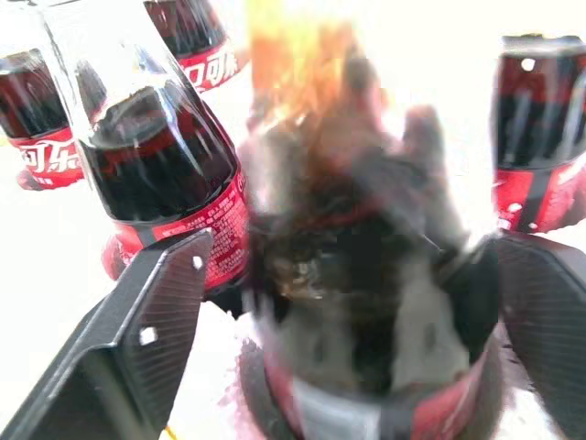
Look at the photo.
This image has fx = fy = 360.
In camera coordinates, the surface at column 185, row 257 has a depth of 3.3 in.
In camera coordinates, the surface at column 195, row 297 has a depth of 3.5 in.
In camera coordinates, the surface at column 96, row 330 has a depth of 2.3 in.
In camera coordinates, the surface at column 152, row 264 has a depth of 2.9 in.
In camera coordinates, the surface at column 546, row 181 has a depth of 4.6 in.
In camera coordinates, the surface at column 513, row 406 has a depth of 3.3 in.
